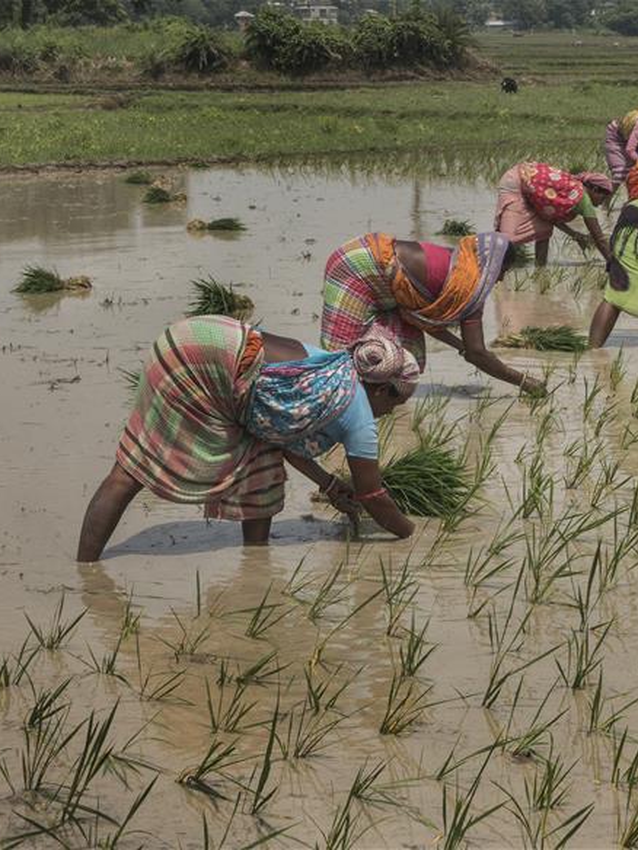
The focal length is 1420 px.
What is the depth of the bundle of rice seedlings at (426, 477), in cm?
488.7
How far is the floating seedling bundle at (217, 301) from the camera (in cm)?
788.7
